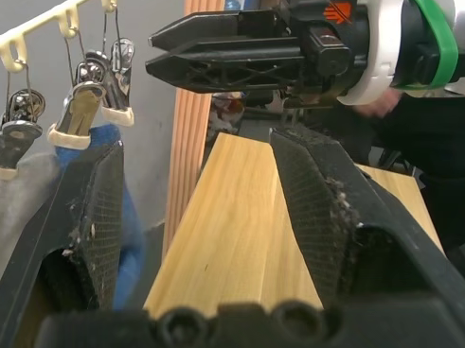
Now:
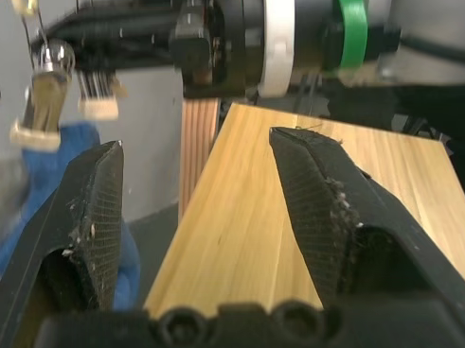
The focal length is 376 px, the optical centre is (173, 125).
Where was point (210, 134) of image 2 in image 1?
[198, 163]
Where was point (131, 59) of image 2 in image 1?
moved
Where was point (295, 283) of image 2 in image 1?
hidden
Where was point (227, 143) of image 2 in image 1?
[214, 171]
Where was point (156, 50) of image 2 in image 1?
moved
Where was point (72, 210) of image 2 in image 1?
on the gripper
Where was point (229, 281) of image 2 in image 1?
[215, 306]
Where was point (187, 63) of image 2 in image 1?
moved
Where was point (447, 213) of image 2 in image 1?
hidden
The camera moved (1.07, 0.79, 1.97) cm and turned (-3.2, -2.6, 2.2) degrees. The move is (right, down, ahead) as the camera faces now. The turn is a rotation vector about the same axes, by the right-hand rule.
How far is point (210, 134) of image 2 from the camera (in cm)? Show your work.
Match in image 1: (198, 163)
Lens distortion: small
With the camera's turn undone = (198, 163) rotated by (3.2, 2.6, -2.2) degrees = (216, 141)
Shift in y = 141 - 134 = 7 px, too small to triangulate
Depth by eye: about 47.9 cm
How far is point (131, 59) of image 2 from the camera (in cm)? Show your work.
Match in image 1: it moved, so can't triangulate
Depth by eye: about 15.8 cm
